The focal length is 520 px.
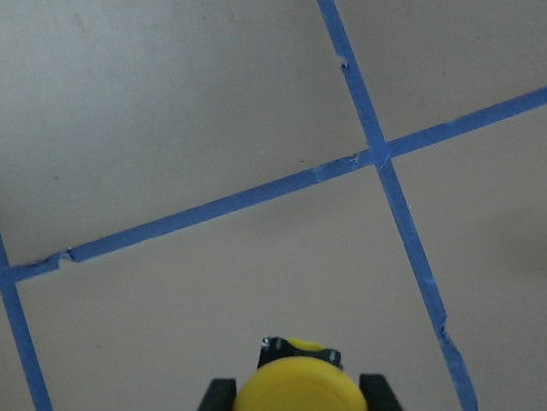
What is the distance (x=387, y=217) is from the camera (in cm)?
31.1

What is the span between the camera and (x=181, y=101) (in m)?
0.32

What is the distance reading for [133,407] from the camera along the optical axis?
0.30 metres

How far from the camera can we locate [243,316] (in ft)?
1.01

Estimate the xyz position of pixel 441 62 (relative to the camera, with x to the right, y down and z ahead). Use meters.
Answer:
(0.101, -0.086, 0.320)

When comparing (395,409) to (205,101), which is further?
(205,101)

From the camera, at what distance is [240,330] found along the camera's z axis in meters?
0.31

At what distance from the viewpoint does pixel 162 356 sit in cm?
30.6

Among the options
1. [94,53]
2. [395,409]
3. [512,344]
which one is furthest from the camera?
[94,53]

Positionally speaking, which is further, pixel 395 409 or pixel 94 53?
pixel 94 53

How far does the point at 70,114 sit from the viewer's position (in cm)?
32.1

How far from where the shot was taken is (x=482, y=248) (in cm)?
30.9

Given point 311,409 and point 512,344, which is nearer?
point 311,409

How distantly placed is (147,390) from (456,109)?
251 mm

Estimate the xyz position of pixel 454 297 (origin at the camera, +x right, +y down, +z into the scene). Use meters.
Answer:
(0.106, 0.054, 0.306)

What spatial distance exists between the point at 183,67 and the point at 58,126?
0.284 ft

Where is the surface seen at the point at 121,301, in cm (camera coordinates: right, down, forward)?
(-9.2, 5.8, 30.9)

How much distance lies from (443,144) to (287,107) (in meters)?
0.10

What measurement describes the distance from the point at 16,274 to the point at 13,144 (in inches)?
3.20

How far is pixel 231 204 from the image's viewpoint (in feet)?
1.03

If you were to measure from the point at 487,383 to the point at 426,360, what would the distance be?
37mm

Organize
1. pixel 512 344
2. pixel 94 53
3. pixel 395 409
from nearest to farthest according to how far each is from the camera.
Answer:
1. pixel 395 409
2. pixel 512 344
3. pixel 94 53

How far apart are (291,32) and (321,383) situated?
240 millimetres
